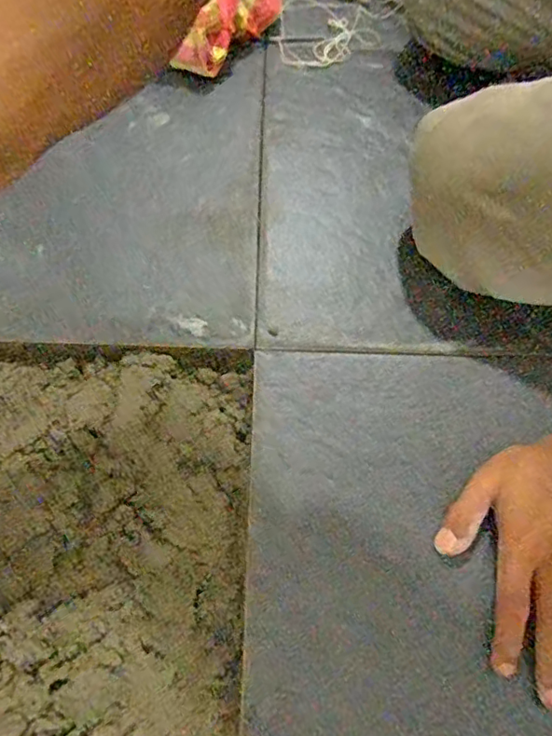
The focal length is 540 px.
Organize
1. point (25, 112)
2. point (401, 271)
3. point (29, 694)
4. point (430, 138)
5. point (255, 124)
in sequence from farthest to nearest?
point (255, 124) → point (401, 271) → point (430, 138) → point (29, 694) → point (25, 112)

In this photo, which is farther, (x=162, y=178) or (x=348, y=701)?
(x=162, y=178)

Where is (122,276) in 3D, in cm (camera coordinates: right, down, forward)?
(-14.1, -8.4, 51.0)

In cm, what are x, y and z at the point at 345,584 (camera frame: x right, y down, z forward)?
(5.5, 17.2, 42.3)

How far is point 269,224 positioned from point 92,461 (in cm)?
28.2

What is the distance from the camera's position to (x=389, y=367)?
19.22 inches

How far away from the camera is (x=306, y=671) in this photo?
0.40 meters

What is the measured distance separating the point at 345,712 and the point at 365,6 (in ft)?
2.50

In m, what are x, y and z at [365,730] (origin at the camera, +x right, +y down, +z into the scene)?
(0.064, 0.260, 0.377)

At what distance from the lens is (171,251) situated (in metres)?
0.53

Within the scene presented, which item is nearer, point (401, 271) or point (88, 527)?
point (88, 527)

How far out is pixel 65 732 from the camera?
0.37 metres

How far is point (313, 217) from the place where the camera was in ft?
1.81

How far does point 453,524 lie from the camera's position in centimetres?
41.7

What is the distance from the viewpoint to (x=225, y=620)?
1.342 ft

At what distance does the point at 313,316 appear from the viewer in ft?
1.66

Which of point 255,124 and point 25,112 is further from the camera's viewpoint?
point 255,124

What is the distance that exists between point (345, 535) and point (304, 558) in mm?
38

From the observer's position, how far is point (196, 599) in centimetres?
41.5

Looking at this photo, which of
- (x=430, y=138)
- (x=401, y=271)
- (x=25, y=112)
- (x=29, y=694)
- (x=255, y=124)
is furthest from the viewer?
(x=255, y=124)

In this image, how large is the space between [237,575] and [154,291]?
26.2cm

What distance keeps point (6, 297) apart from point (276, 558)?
329mm

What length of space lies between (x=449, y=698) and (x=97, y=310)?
42.4cm
